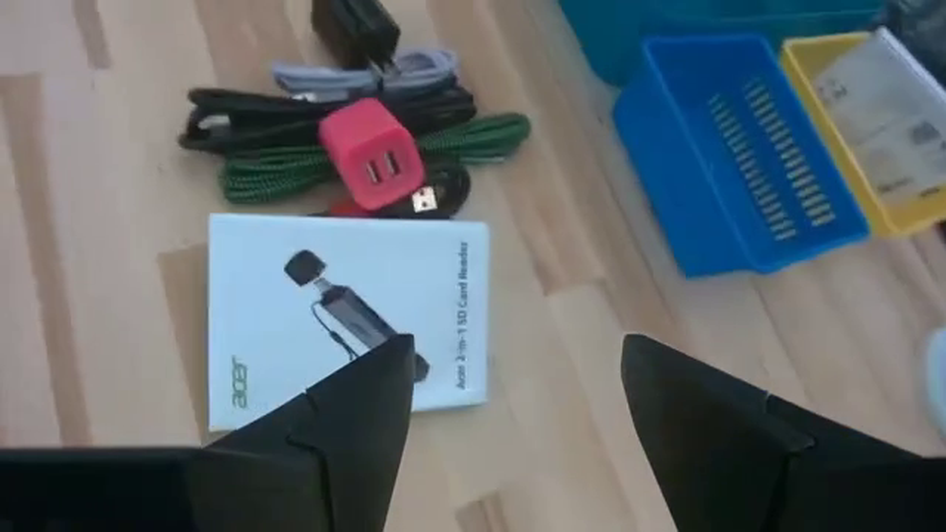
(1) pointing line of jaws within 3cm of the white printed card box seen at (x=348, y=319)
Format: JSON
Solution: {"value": false}
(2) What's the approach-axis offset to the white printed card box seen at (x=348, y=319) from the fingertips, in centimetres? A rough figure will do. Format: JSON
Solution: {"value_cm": 8}
